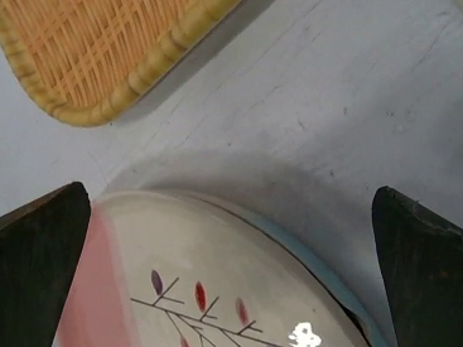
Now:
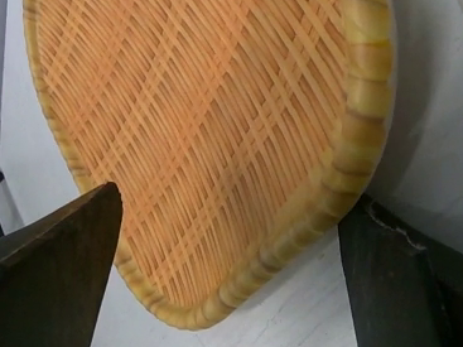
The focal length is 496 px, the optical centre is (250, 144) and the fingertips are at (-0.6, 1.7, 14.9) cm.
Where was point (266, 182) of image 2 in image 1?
out of view
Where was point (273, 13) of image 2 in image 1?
out of view
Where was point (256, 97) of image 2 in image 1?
out of view
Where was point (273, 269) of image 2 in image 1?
[183, 48]
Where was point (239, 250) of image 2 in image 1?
[149, 43]
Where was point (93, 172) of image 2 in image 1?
out of view
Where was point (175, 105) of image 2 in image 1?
out of view
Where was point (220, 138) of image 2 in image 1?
out of view
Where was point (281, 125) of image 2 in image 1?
out of view
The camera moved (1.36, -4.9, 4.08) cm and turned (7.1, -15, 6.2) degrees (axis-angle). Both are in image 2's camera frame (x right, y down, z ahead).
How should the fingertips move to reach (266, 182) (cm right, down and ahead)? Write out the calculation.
Match in image 1: out of view, so can't triangulate
Depth ≈ 15.1 cm
Right of the camera = (x − centre x) × depth / focal length = (266 − 250) × 15.1 / 496 = 0.5 cm
Down from the camera = (y − centre y) × depth / focal length = (182 − 144) × 15.1 / 496 = 1.2 cm
Offset = (right, down, depth) − fingertips = (0.5, 1.2, 15.1) − (-0.6, 1.7, 14.9) = (1.1, -0.5, 0.2) cm
Between the fingers? yes
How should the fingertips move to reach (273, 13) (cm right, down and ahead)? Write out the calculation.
Match in image 1: out of view, so can't triangulate
Depth ≈ 13.6 cm
Right of the camera = (x − centre x) × depth / focal length = (273 − 250) × 13.6 / 496 = 0.6 cm
Down from the camera = (y − centre y) × depth / focal length = (13 − 144) × 13.6 / 496 = -3.6 cm
Offset = (right, down, depth) − fingertips = (0.6, -3.6, 13.6) − (-0.6, 1.7, 14.9) = (1.2, -5.3, -1.3) cm
Between the fingers? no
